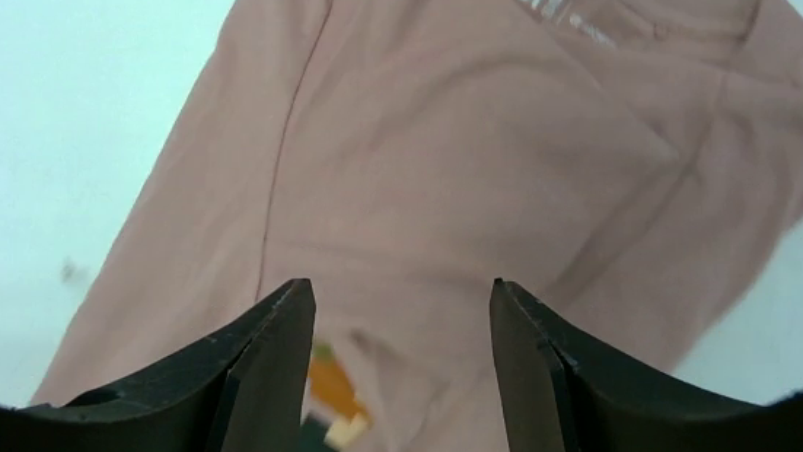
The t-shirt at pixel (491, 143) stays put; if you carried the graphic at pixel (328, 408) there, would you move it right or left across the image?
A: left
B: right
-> B
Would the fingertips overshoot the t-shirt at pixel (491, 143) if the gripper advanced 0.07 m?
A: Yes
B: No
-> B
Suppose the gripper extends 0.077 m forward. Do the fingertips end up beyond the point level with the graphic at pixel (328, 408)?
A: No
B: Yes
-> B
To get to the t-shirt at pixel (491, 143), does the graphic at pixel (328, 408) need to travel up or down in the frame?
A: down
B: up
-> B
